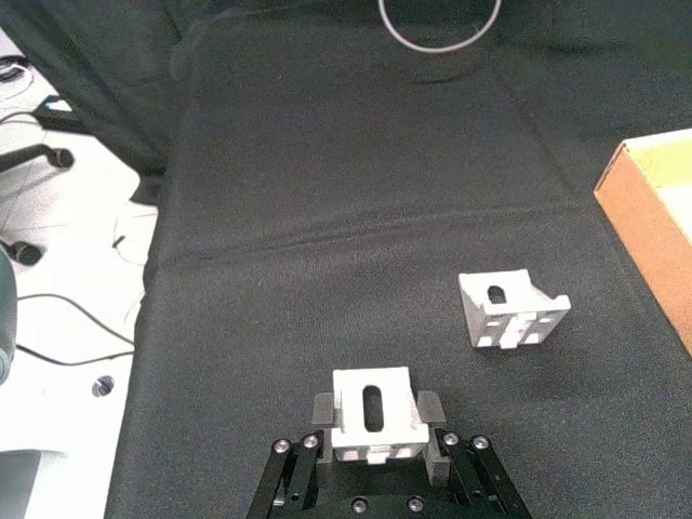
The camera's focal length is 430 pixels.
Estimate how far the spot at pixel [651, 231] lies from the spot at pixel [498, 349] in the physical scene. A rough figure will do. Write numbers in words.
=> Ten centimetres
With the spot at pixel [663, 217] as zero, what's the depth of the spot at pixel [480, 208]? A rough figure will do. Write numbers in words.
=> Five centimetres
How far away does the spot at pixel [498, 349] sit from the point where this was shot? A rough figure will do. Write numbers in words.
=> Twenty-one centimetres
From the viewpoint of this shot, is the spot at pixel [639, 385] under 40 centimetres away?
=> Yes
Find the real distance, not the image one, between the spot at pixel [642, 180] and the spot at pixel [480, 208]. A rough figure will do. Write numbers in words.
=> Eight centimetres
Need depth of the spot at pixel [222, 398] from the camera. A rough figure will do. Write numbers in words.
=> Twenty-one centimetres
